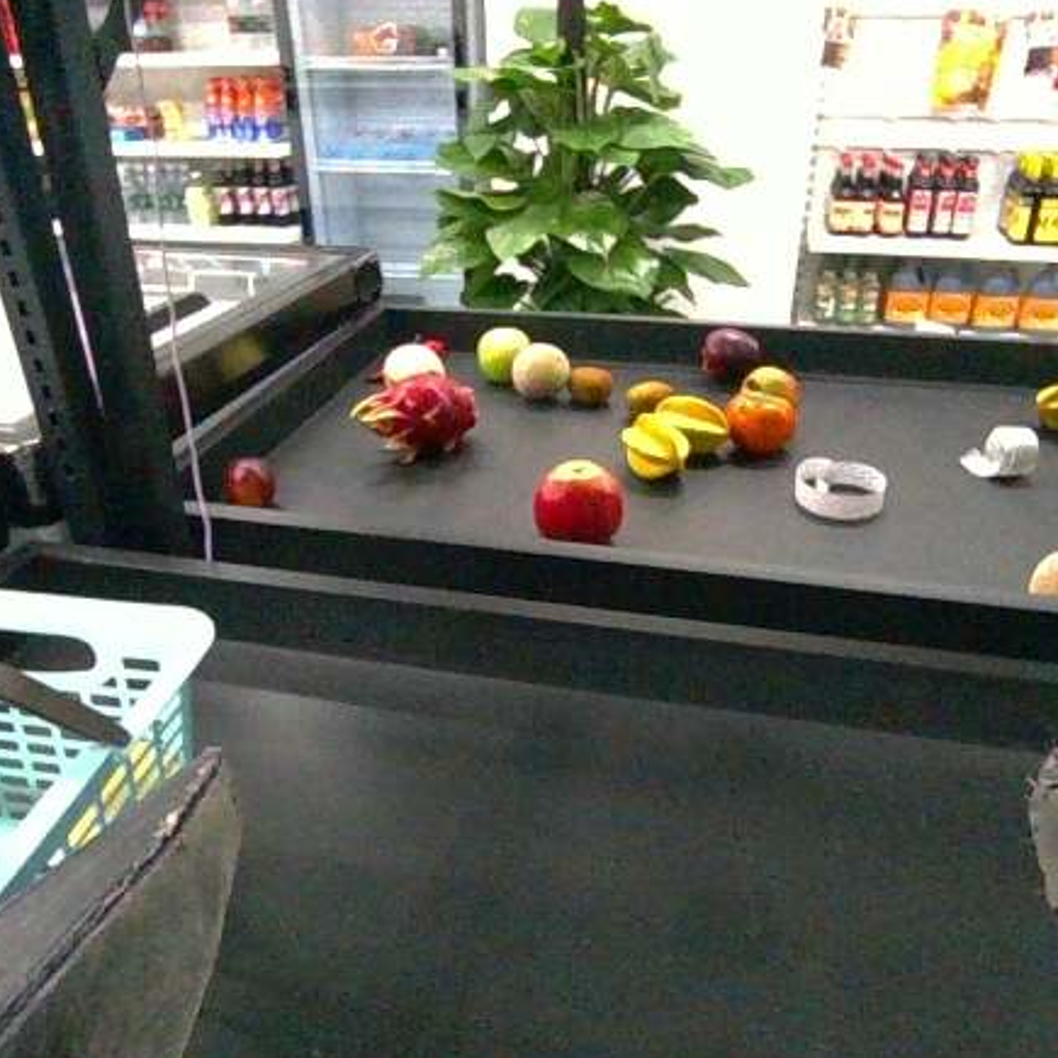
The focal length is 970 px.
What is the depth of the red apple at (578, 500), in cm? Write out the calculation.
Actual size ≈ 9.9 cm
Edges: (533, 496), (623, 504)
Size in pixels = √((623 − 533)² + (504 − 496)²) = 90 px
Depth = focal length × actual size ÷ size in pixels = 970 × 9.9 ÷ 90 = 106.7 cm
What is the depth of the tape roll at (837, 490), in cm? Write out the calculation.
Actual size ≈ 10.2 cm
Edges: (796, 488), (886, 488)
Size in pixels = 886 − 796 = 90 px
Depth = focal length × actual size ÷ size in pixels = 970 × 10.2 ÷ 90 = 109.9 cm
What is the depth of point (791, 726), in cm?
78.2
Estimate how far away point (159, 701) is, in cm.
54.9
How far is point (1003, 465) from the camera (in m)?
1.182
